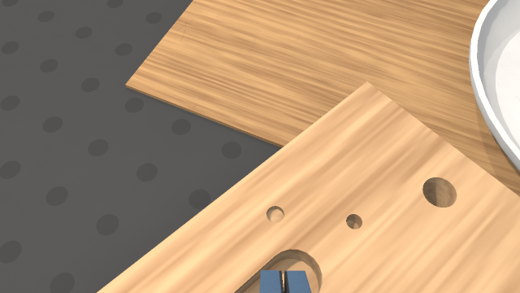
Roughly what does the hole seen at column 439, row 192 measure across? Approximately 1.7 cm.
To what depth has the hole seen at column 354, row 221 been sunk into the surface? Approximately 0.9 cm.
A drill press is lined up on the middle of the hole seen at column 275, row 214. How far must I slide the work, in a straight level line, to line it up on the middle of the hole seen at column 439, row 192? Approximately 8.7 cm.
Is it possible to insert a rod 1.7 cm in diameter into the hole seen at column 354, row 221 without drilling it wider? No.
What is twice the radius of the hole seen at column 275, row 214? Approximately 0.9 cm.
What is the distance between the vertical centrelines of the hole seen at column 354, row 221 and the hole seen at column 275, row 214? Approximately 4.0 cm.
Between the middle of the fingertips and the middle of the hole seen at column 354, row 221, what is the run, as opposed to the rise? Approximately 6.1 cm.
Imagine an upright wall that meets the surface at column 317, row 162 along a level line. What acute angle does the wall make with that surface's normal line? Approximately 0 degrees.
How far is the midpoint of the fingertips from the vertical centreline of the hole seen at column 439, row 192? Approximately 10.6 cm.
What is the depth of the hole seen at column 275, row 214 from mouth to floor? Approximately 0.4 cm.
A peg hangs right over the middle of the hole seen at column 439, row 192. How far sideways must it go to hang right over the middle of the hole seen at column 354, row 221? Approximately 4.9 cm.
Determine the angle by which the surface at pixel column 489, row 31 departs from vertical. Approximately 47 degrees.
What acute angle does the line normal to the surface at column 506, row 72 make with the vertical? Approximately 0 degrees.
